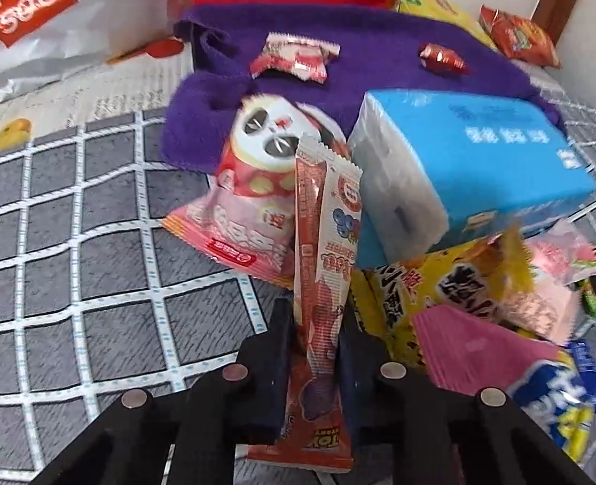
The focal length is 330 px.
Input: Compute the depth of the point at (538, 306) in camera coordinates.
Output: ~127 mm.
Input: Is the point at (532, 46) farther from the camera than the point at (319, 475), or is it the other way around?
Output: The point at (532, 46).
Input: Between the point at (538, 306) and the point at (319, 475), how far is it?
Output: ~126 mm.
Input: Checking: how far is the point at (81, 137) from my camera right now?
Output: ~177 mm.
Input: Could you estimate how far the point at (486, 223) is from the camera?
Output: ~127 mm.
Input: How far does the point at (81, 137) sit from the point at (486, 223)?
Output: ~241 mm.
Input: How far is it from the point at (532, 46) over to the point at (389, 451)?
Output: ~639 mm.
